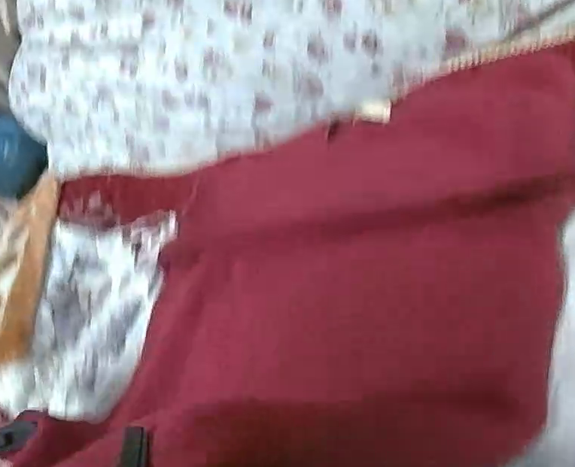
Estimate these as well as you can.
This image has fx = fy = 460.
Prompt: Which is nearer to the camera, would you say: the surface at (271, 371) or the surface at (130, 356)?
Response: the surface at (271, 371)

Prompt: Does the camera see the surface at (405, 13) from a shorter distance than the surface at (425, 279)?
Response: no

Prompt: Estimate the distance between the camera and the surface at (227, 235). (in cm) Round it.
Response: 40 centimeters

Prompt: does the surface at (146, 159) sit further than 100 centimeters away from the lens
Response: no

Prompt: Find the depth of the surface at (503, 332). (in cm) Round it.
Response: 20 centimeters

